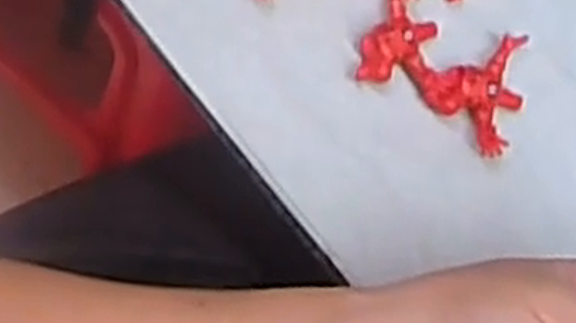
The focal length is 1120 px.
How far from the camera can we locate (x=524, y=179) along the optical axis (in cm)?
45.1

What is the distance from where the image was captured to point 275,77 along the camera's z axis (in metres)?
0.43

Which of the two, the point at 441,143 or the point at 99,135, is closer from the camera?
the point at 441,143

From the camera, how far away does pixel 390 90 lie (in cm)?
44.6

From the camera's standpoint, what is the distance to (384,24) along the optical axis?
437 millimetres

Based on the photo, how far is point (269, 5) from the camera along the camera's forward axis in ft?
1.43

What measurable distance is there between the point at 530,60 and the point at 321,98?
86mm

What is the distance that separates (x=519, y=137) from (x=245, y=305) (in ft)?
0.47

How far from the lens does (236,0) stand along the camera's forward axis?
43.2 centimetres

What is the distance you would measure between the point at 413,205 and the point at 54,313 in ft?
0.47

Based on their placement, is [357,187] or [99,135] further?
[99,135]

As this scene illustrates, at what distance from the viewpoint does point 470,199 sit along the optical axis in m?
0.44

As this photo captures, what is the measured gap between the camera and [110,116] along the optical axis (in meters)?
0.97

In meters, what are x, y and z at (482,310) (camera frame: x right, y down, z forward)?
(0.058, 0.045, 0.354)

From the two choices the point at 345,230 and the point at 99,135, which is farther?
the point at 99,135

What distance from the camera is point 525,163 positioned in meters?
0.45

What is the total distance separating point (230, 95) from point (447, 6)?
0.318 ft

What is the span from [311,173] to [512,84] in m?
0.09

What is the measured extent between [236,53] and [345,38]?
0.148ft

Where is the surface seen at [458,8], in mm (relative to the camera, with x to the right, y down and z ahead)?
(68, -61, 455)

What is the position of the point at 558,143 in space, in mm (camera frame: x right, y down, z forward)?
(105, -8, 456)
